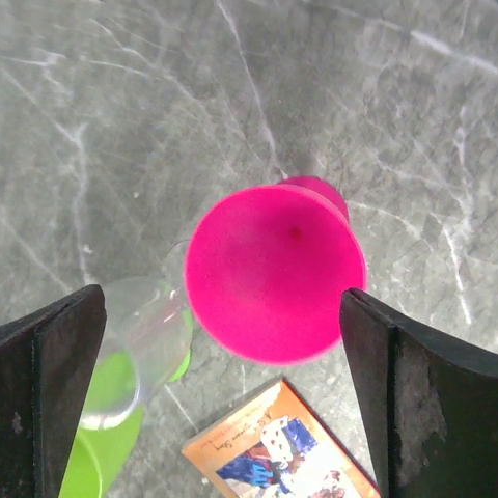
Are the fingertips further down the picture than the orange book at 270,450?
no
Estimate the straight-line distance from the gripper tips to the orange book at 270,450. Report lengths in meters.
0.298 meters
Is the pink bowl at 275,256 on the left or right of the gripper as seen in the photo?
right
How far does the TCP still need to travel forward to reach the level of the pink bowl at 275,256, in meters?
0.081 meters
